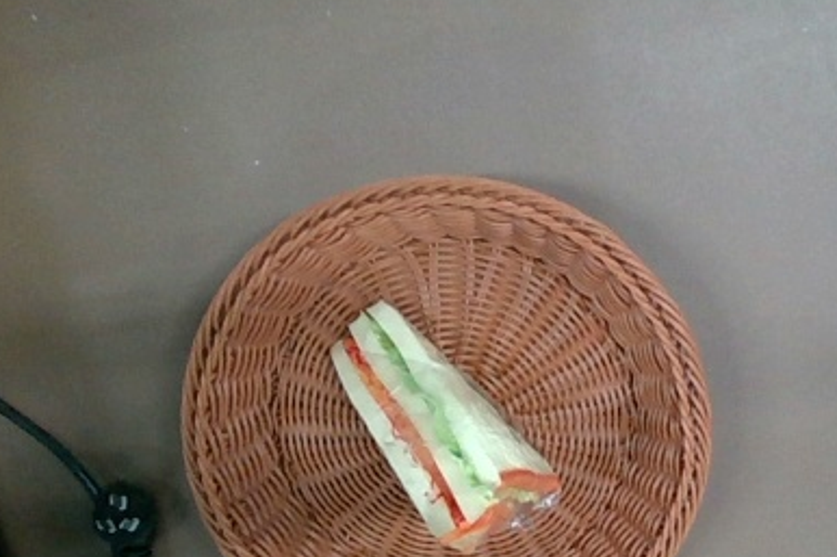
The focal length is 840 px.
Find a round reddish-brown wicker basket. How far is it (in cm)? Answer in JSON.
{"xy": [280, 536], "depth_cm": 51.1}
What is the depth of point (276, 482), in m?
0.511
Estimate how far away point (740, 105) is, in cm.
48.3
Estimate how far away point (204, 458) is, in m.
0.484
